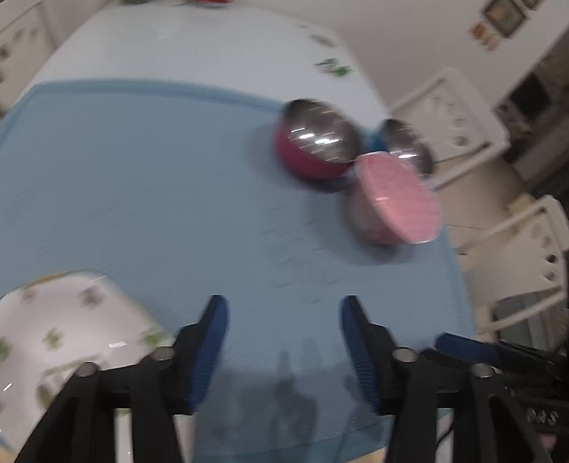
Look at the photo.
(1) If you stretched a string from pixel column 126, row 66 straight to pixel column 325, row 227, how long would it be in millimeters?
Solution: 420
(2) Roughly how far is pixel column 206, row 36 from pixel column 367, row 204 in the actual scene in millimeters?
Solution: 506
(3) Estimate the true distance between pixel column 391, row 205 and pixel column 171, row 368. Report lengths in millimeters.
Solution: 369
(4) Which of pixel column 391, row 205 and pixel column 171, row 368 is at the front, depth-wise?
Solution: pixel column 171, row 368
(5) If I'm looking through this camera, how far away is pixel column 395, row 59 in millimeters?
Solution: 870
